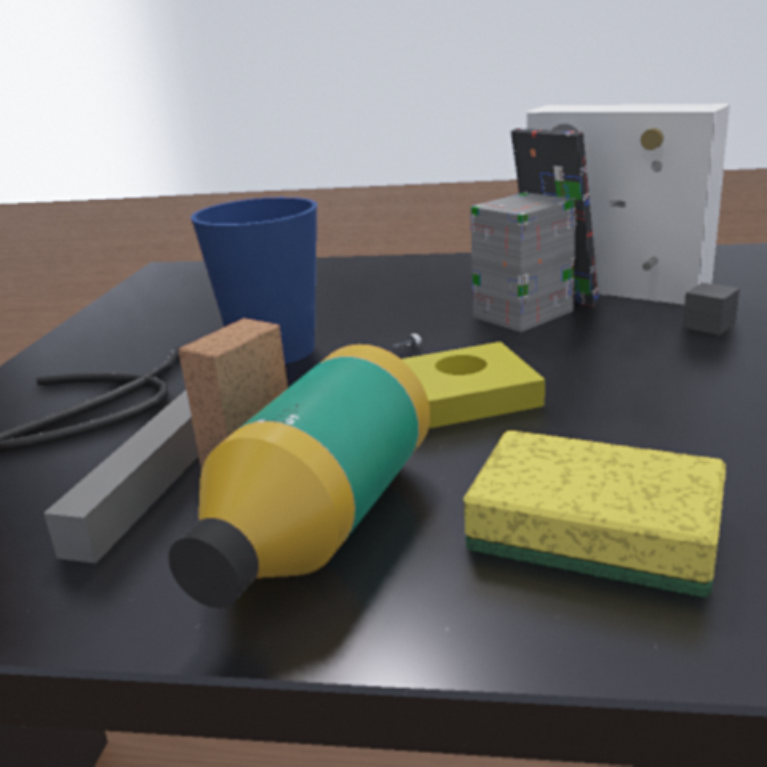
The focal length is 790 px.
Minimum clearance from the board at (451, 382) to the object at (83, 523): 0.082 m
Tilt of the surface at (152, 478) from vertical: 0 deg
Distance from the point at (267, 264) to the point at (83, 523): 0.217 m
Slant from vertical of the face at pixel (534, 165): 11 deg
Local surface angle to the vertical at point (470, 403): 0 deg
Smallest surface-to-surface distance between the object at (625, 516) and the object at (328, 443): 0.037 m
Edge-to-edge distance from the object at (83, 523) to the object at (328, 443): 0.051 m
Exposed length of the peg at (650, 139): 0.007 m
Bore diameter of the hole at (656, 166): 0.008 m
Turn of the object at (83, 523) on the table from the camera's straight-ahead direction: 18 deg
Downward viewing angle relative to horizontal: 24 deg
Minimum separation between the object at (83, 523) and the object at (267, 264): 0.044 m
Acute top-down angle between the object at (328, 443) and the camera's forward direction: 26 deg
